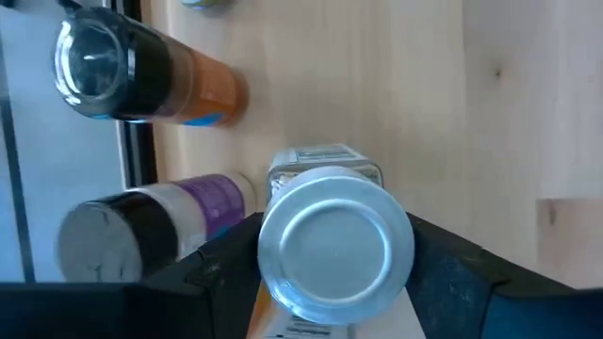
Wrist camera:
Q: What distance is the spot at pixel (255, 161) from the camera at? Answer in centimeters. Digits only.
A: 22.0
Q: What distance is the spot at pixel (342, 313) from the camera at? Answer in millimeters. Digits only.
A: 83
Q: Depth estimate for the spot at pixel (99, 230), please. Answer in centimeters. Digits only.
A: 11.9
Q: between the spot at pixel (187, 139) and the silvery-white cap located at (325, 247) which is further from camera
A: spot at pixel (187, 139)
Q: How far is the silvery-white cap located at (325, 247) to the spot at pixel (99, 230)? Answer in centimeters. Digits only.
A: 9.4
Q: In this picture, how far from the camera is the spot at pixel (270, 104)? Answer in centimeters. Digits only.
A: 21.3
